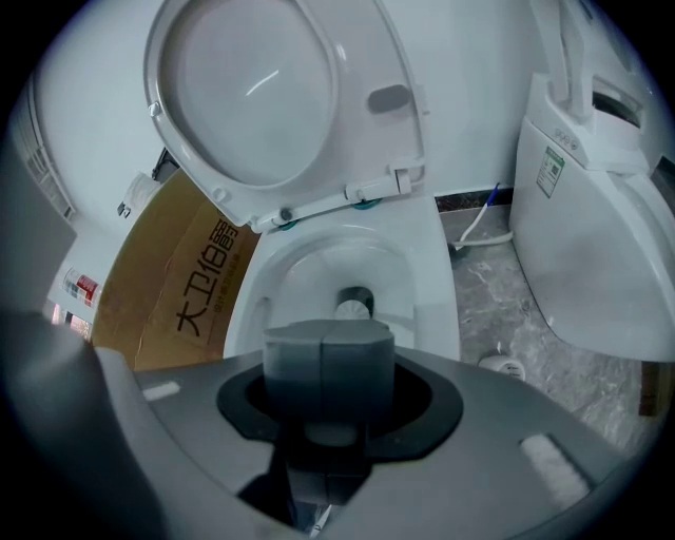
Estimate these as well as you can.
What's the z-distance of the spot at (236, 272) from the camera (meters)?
0.452 meters from the camera.

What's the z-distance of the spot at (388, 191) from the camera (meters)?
0.190 meters from the camera.

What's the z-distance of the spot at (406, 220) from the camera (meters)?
0.192 meters from the camera.

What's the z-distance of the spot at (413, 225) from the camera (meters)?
0.185 meters from the camera.

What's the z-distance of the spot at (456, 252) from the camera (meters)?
0.472 meters from the camera.

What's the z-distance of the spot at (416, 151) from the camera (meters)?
0.142 meters from the camera.

